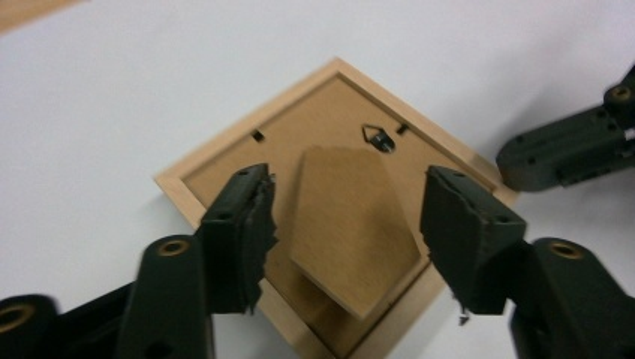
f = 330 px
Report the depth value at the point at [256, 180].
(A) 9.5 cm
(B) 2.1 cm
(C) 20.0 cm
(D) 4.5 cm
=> A
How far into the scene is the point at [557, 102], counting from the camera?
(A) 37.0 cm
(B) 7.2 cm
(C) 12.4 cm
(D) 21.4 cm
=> D
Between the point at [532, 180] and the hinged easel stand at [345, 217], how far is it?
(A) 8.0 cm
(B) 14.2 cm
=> A
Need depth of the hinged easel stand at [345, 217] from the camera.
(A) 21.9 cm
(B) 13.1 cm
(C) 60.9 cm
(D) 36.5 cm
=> B
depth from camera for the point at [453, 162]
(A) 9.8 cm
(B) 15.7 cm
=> B
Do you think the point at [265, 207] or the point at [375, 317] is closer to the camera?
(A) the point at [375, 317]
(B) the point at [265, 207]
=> B
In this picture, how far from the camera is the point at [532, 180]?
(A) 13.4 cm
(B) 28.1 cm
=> A
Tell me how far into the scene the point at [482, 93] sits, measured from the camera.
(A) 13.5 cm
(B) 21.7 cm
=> B
